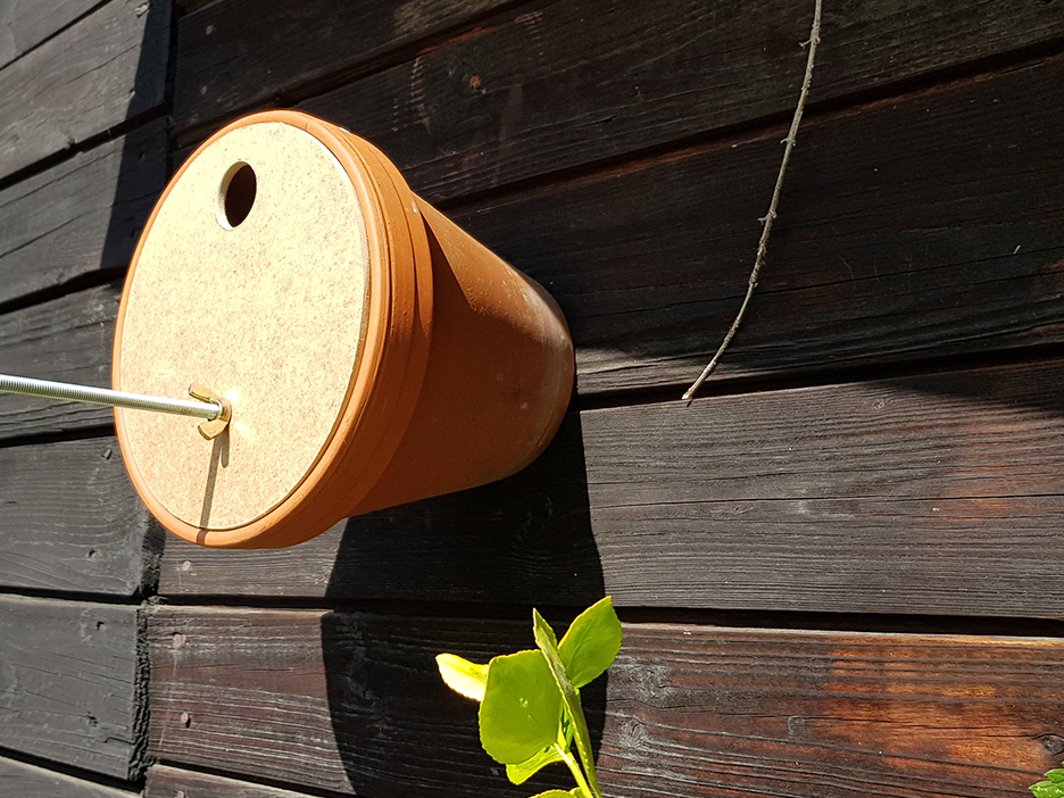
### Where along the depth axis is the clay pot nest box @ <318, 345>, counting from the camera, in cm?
48.9 cm

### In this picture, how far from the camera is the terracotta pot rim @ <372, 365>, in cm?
47.2 cm

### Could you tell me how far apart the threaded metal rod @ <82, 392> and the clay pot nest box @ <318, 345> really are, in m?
0.099 m

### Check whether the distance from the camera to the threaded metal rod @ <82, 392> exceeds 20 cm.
yes

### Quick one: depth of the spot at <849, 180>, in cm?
56.6 cm

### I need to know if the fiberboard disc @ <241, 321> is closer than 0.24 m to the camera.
no

